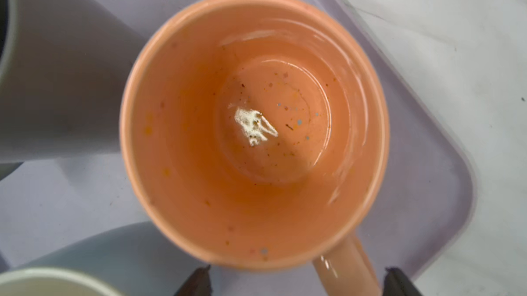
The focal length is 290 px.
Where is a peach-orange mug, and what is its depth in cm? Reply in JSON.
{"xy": [255, 120], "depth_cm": 17.1}
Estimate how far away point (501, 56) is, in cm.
20.5
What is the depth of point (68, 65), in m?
0.107
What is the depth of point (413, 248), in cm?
19.3
